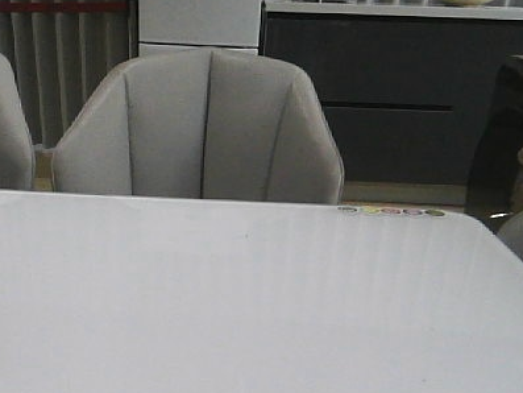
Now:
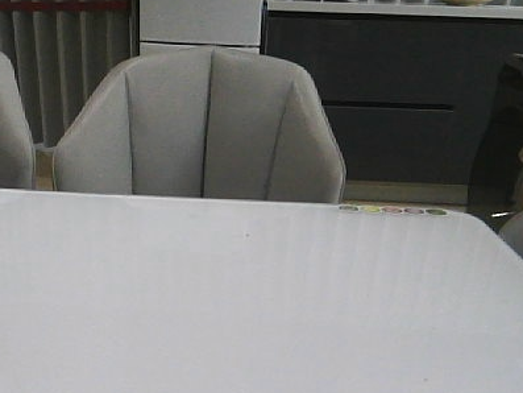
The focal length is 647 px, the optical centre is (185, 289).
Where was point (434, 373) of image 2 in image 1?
[433, 374]
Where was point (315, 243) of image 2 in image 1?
[314, 244]
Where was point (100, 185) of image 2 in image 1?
[99, 186]
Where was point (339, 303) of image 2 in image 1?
[338, 304]
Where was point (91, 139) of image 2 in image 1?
[90, 140]
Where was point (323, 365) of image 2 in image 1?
[322, 366]
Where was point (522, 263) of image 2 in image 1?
[521, 263]
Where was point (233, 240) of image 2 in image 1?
[233, 241]
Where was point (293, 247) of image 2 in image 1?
[292, 248]
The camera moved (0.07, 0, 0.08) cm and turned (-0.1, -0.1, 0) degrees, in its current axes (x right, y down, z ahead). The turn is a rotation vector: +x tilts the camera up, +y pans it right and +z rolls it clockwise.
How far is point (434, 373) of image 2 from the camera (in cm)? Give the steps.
In image 1: (433, 374)
Lens distortion: small
Corrected for the turn = (433, 374) rotated by (0.1, 0.1, 0) degrees = (434, 373)
Parallax in x = 434 - 434 = 0 px, too small to triangulate
Depth by eye ≈ 49.5 cm
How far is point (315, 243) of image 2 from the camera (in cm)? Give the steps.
In image 1: (314, 244)
Lens distortion: small
Corrected for the turn = (314, 244) rotated by (0.1, 0.1, 0) degrees = (315, 243)
Parallax in x = 315 - 315 = 0 px, too small to triangulate
Depth by eye ≈ 73.8 cm
